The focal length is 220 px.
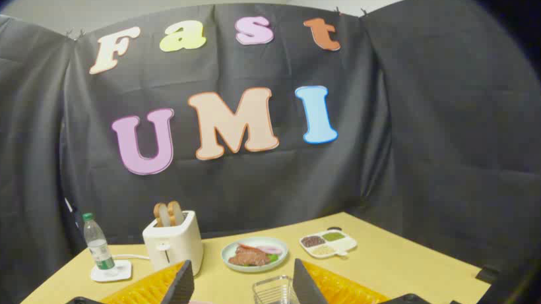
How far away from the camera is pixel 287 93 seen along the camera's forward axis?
95.8 cm

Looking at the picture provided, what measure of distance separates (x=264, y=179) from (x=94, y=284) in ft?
2.65

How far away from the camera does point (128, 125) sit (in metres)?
0.81

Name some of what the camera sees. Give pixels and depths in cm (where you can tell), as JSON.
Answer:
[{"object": "yellow table", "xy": [415, 268], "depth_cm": 38.4}, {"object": "water bottle", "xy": [97, 247]}, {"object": "toaster", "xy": [173, 242], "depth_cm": 45.0}]

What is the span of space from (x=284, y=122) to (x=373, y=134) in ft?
1.50

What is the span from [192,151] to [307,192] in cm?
54.1

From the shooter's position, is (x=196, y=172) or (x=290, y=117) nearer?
(x=196, y=172)

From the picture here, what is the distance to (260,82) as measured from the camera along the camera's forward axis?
3.071ft

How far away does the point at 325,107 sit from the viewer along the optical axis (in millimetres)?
989

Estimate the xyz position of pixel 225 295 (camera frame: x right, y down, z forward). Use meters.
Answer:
(-0.097, 0.385, 0.392)

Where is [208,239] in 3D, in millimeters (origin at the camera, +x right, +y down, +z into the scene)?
(-233, 382, 737)

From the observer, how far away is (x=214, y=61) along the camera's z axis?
2.960 feet

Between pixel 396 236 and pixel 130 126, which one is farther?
pixel 130 126

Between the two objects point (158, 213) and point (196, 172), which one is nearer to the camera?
point (158, 213)

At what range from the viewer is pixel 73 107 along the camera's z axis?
2.439 ft

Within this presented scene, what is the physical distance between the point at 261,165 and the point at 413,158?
28.76 inches

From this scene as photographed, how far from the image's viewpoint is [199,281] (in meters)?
0.45

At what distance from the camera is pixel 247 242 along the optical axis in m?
0.67
